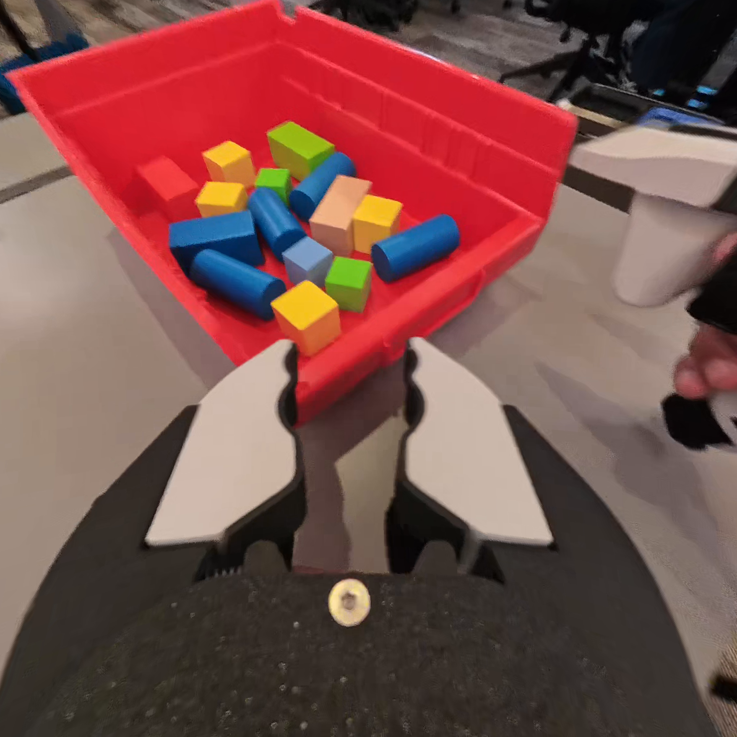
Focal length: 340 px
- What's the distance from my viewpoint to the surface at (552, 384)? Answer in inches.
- It's roughly 8.5 inches from the lens.
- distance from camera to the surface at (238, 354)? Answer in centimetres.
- It's 13.1 centimetres away.
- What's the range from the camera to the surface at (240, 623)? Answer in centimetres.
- Close to 4.6 centimetres.
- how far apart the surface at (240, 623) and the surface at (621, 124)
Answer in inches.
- My estimate is 53.6 inches.
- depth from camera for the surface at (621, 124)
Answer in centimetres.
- About 96.2 centimetres.
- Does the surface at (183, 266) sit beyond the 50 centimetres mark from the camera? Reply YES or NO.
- NO
